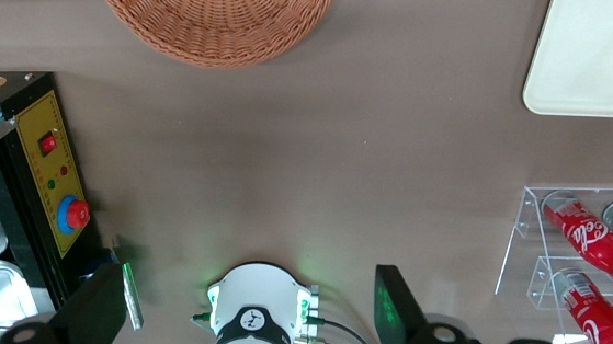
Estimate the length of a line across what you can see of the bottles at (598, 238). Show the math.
Real span: about 5.0 cm
Edge pixels: (583, 256), (608, 228)
Apparent span = sqrt((608 - 583)^2 + (256 - 228)^2) = 38 px
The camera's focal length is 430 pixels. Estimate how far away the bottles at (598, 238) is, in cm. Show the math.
Depth = focal length * real span / apparent span = 430 * 5.0 / 38 = 56.6 cm
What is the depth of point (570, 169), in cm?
63.8
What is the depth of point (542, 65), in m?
0.564
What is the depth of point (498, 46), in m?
0.557
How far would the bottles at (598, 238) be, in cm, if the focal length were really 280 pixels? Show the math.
Depth = focal length * real span / apparent span = 280 * 5.0 / 38 = 36.8 cm
